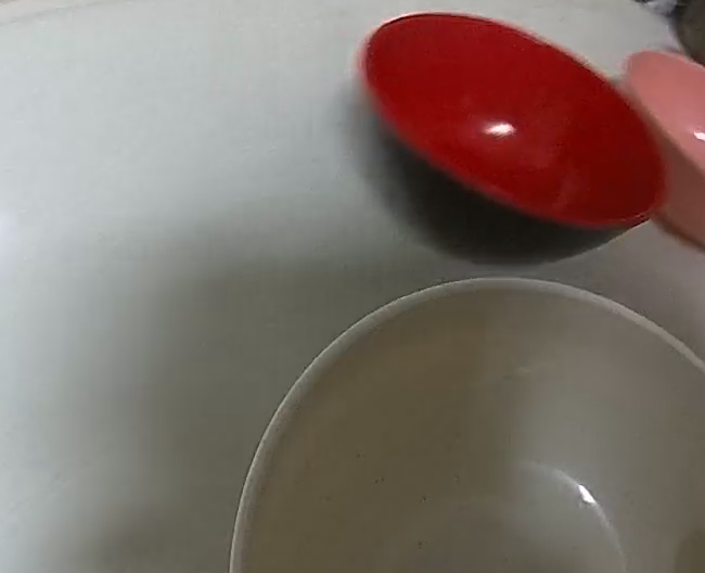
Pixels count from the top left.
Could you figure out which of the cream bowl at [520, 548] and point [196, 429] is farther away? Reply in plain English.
Of the cream bowl at [520, 548] and point [196, 429], the more remote from the camera is point [196, 429].
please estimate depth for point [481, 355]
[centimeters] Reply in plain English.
The scene depth at point [481, 355] is 15.1 centimeters.
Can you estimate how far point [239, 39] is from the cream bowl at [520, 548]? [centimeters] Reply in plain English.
The estimated distance from point [239, 39] to the cream bowl at [520, 548] is 28.9 centimeters.
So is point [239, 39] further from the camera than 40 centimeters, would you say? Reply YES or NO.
NO
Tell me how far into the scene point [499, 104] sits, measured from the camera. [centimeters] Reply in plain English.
The z-distance from the camera to point [499, 104] is 28.7 centimeters.
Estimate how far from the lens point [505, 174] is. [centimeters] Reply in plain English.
The distance from the camera to point [505, 174] is 29.0 centimeters.
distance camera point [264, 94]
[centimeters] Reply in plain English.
By my estimate, point [264, 94] is 31.6 centimeters from the camera.
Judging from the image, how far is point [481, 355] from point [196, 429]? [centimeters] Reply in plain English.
The vector from point [481, 355] to point [196, 429] has a length of 10.5 centimeters.
